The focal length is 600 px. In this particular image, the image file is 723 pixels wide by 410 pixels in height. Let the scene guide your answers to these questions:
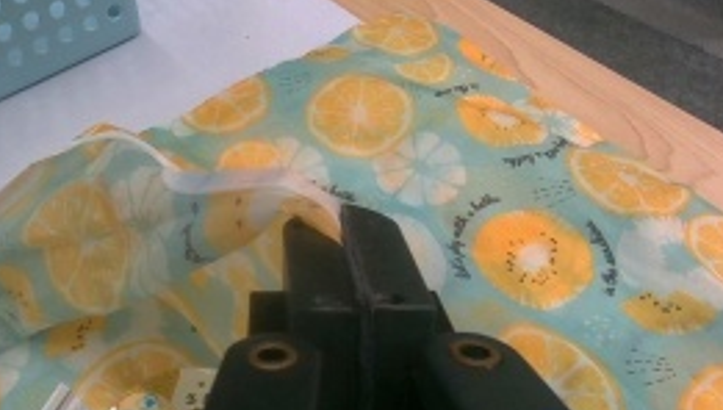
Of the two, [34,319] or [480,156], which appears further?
[480,156]

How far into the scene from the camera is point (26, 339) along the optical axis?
0.727 ft

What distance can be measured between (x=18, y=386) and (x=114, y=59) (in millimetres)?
194

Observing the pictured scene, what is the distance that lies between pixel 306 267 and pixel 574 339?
0.17 m

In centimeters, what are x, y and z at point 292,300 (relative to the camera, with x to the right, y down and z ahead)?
(-1.0, 1.4, 8.7)

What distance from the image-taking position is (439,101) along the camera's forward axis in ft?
1.01

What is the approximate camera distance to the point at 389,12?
0.40 meters

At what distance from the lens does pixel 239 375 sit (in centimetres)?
6.8

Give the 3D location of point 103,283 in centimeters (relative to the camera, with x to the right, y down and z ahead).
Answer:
(-9.6, 2.9, 21.3)

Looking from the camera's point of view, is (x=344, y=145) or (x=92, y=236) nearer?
(x=92, y=236)

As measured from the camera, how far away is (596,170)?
0.936 feet

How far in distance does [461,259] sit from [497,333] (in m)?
0.04

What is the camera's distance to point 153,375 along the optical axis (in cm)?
21.7

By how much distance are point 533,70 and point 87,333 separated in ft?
0.94

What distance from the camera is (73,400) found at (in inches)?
8.23

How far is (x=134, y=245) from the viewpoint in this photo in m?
0.20

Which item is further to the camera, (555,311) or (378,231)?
(555,311)
